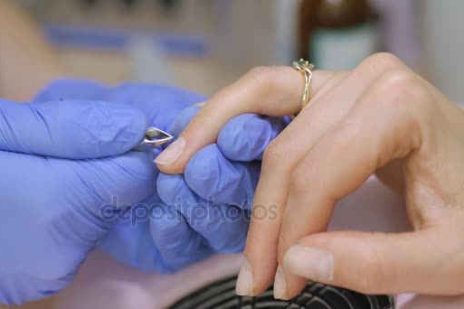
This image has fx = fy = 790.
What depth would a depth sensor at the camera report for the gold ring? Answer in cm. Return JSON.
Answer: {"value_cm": 31}
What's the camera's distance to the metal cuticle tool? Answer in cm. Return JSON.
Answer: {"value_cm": 31}
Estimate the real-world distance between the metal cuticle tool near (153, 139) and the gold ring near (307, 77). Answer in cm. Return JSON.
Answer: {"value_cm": 7}
